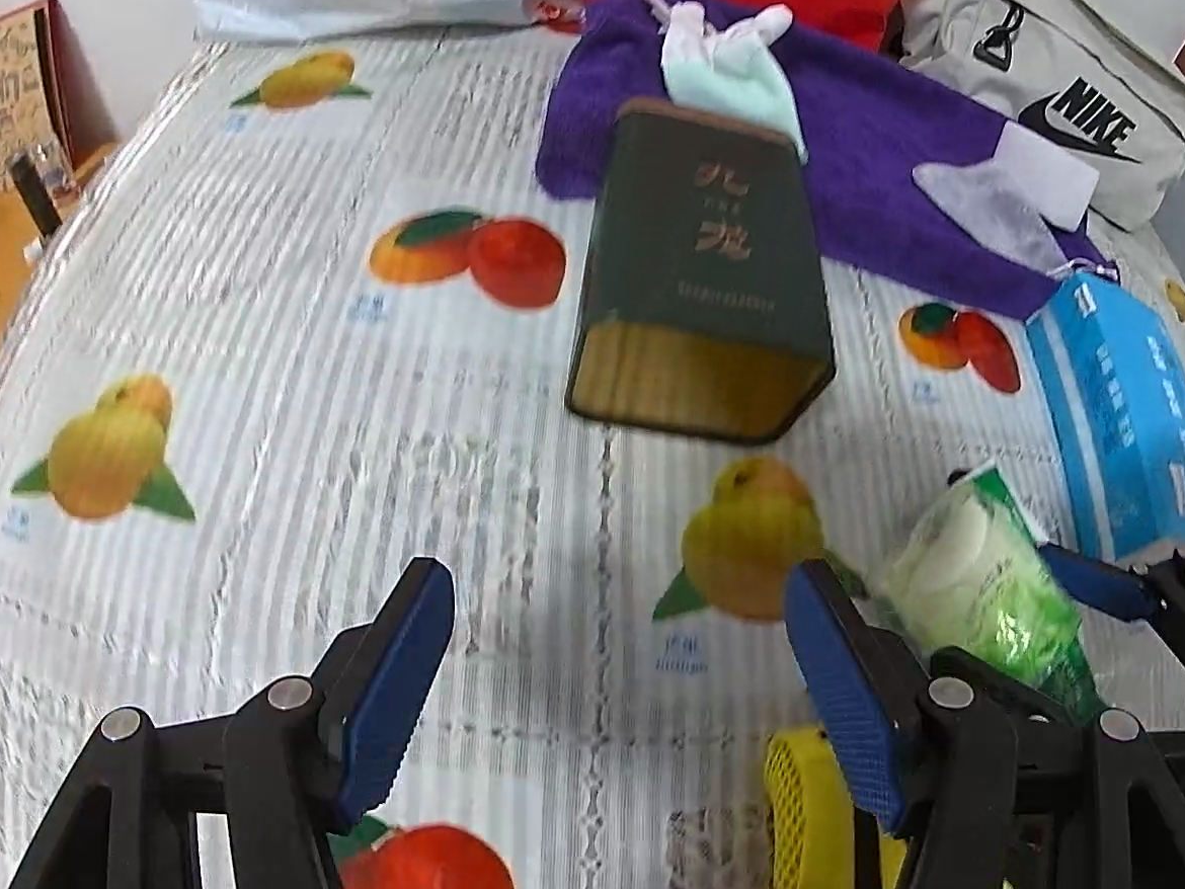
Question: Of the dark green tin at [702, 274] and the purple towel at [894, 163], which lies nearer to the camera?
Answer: Pretty sure it's the dark green tin.

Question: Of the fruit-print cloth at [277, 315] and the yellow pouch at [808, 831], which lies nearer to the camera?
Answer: Pretty sure it's the yellow pouch.

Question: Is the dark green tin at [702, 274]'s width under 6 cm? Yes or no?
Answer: no

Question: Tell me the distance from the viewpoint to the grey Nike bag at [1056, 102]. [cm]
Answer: Approximately 37.0 cm.

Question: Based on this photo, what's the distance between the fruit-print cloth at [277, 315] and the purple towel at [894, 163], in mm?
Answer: About 369 mm, straight-line.

